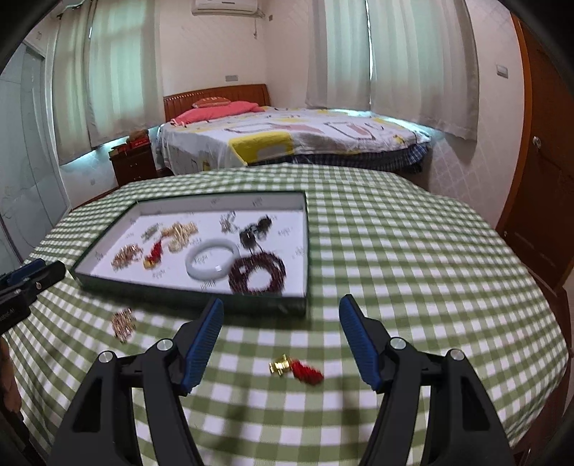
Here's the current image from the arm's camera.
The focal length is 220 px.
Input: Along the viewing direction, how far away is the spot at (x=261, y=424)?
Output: Maybe 117 mm.
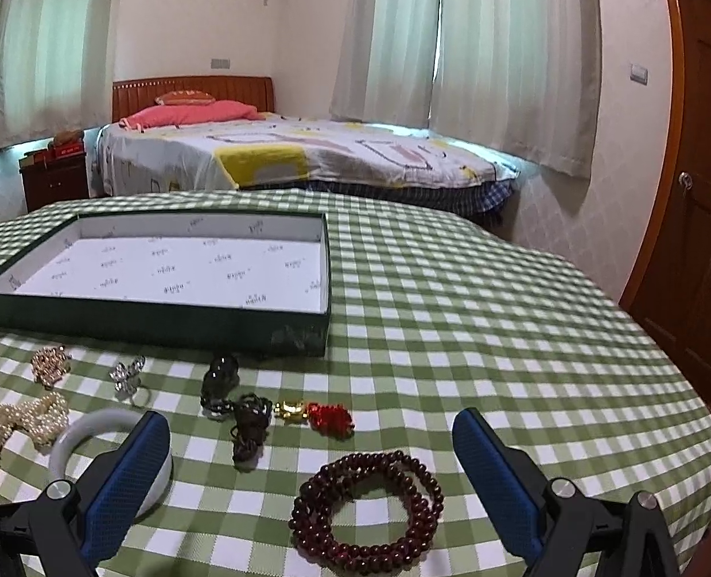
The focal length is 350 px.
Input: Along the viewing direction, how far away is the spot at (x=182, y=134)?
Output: Maybe 959 mm.
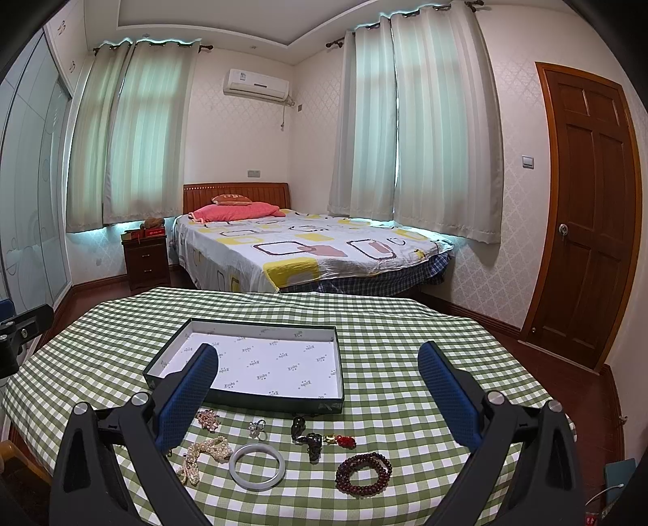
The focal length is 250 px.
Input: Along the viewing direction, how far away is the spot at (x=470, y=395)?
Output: Maybe 70 mm.
